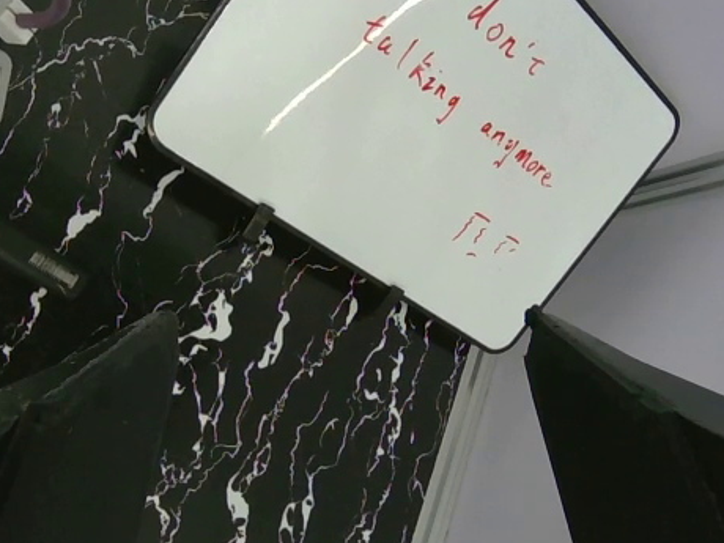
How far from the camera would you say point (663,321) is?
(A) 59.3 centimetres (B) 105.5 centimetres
A
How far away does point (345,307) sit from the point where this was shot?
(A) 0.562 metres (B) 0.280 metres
A
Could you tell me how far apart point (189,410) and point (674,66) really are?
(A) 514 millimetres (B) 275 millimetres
A
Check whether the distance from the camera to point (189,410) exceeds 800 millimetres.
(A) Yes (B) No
B
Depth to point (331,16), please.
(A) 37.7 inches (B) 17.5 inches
B
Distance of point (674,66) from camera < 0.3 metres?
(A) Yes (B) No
B
